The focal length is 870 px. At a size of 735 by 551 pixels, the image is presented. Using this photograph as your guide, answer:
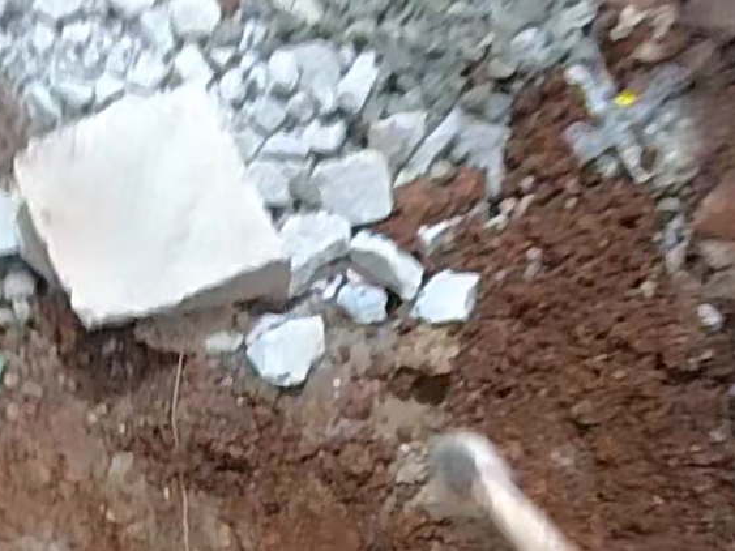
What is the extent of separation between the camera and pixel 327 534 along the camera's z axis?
874 millimetres

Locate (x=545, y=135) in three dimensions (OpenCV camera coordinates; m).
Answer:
(0.191, -0.151, 0.931)

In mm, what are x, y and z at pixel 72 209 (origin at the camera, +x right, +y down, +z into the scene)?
(-270, -60, 799)

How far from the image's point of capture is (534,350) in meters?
0.908

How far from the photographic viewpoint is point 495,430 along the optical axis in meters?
0.902

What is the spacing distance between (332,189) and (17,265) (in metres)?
0.335

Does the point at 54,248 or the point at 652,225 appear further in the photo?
the point at 652,225

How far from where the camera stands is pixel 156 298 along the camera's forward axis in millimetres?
807

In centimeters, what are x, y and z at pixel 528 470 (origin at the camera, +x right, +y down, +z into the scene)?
(16.7, 20.3, 90.1)

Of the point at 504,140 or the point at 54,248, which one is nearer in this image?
the point at 54,248

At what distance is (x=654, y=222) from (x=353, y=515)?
442mm

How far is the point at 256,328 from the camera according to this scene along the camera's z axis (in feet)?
2.901

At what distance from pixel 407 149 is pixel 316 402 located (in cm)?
28.0

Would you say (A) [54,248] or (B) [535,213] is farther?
(B) [535,213]

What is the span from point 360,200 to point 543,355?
0.826 ft

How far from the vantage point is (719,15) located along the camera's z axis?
91.6cm

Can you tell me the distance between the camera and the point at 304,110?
2.991 feet

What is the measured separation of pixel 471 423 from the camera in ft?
2.966

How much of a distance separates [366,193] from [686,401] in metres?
0.392

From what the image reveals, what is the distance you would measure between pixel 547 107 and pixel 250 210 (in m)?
0.347

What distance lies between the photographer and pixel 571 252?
36.19 inches
